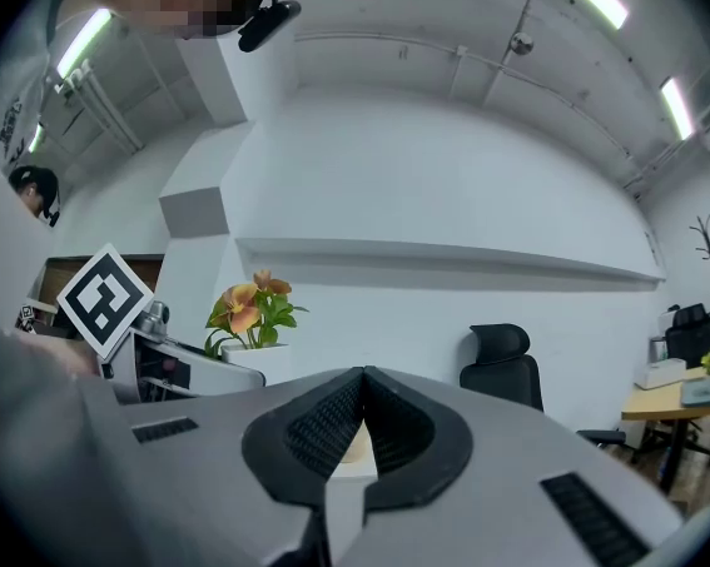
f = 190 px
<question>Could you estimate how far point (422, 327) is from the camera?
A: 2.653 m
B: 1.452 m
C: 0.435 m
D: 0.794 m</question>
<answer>D</answer>
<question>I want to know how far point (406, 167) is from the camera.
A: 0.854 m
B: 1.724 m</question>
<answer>A</answer>
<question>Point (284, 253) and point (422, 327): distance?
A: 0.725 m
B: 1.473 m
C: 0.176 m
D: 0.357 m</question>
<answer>A</answer>
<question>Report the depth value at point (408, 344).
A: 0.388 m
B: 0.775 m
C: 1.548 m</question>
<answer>B</answer>
